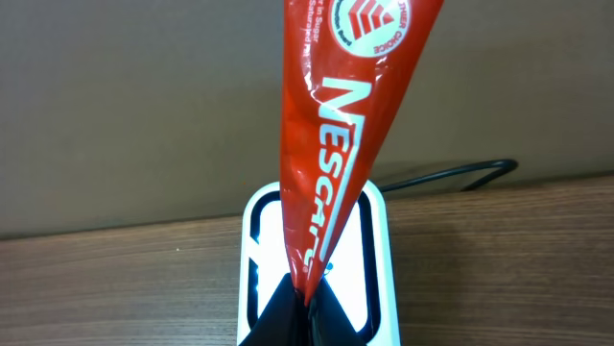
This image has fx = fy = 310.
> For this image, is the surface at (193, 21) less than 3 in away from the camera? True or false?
false
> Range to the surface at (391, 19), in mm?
The depth is 61 mm.
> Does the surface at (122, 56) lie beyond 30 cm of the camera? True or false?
false
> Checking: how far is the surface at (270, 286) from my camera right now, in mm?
Estimated at 175 mm.
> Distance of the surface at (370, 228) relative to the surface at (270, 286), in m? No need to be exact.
They're about 0.07 m apart.
